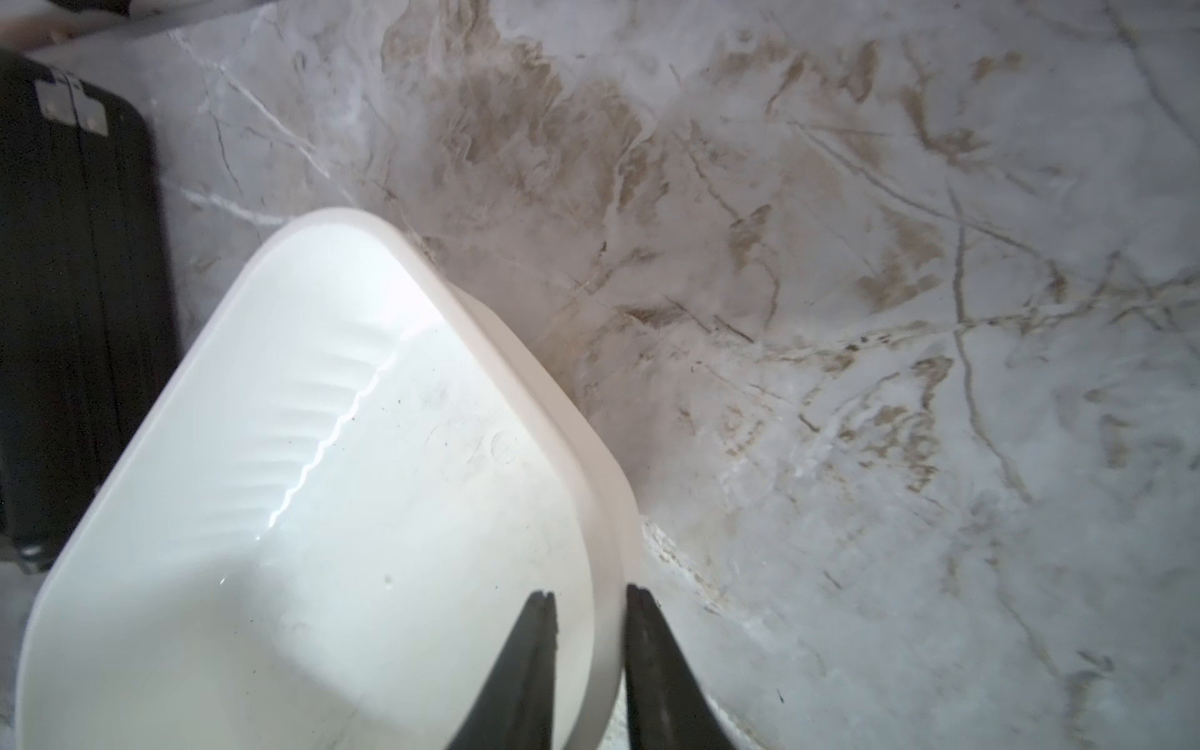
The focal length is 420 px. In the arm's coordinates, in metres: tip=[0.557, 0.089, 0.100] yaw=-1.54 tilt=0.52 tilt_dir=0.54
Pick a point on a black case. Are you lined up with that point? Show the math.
Black case: pixel (94, 402)
Going straight down, the gripper lands at: (645, 504)
Gap right in the image: about -0.247 m
Gap up in the image: about 0.035 m
Image right, in the arm's axes = (cos(yaw), sin(yaw)) = (cos(-1.54), sin(-1.54)) = (0.031, -1.000)
Image up, in the arm's axes = (-sin(yaw), cos(yaw)) = (1.000, 0.031)
Move = gap right * image right + gap up * image up = -0.247 * (0.031, -1.000) + 0.035 * (1.000, 0.031) = (0.027, 0.248) m
Target = tip + move = (0.557, 0.089) + (0.027, 0.248) = (0.584, 0.337) m
Length of the move = sqrt(0.027^2 + 0.248^2) = 0.249 m
Lined up (within 0.02 m)? 0.249 >= 0.02, so no
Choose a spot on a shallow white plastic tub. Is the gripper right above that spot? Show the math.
Shallow white plastic tub: pixel (364, 475)
Going straight down, the gripper lands at: (645, 504)
Gap right in the image: about -0.117 m
Gap up in the image: about 0.008 m
Image right, in the arm's axes = (cos(yaw), sin(yaw)) = (cos(-1.54), sin(-1.54)) = (0.031, -1.000)
Image up, in the arm's axes = (-sin(yaw), cos(yaw)) = (1.000, 0.031)
Move = gap right * image right + gap up * image up = -0.117 * (0.031, -1.000) + 0.008 * (1.000, 0.031) = (0.004, 0.117) m
Target = tip + move = (0.557, 0.089) + (0.004, 0.117) = (0.561, 0.206) m
Length of the move = sqrt(0.004^2 + 0.117^2) = 0.117 m
Lined up (within 0.02 m)? 0.117 >= 0.02, so no
